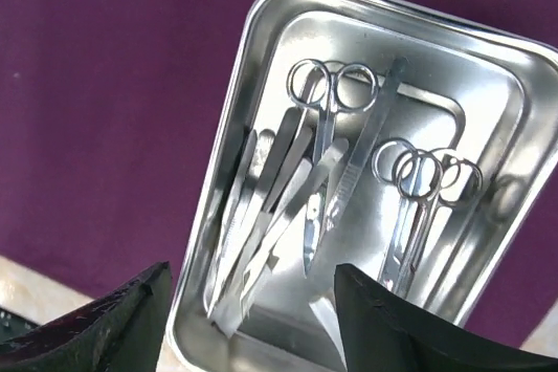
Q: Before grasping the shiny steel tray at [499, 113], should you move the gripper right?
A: Yes
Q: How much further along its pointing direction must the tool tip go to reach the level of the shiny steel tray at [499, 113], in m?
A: 0.104 metres
